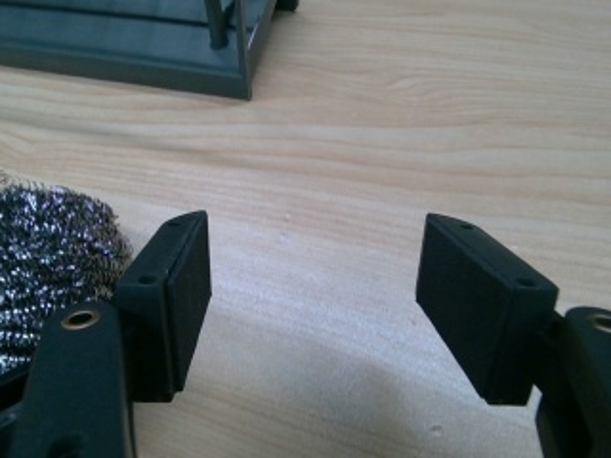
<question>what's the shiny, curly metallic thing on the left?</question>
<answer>a steel wool scourer</answer>
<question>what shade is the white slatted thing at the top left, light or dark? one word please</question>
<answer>dark</answer>
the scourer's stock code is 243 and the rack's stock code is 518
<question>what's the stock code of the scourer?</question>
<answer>243</answer>
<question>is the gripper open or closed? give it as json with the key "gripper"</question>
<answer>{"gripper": "open"}</answer>
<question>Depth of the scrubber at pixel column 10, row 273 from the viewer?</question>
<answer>9.0cm.</answer>
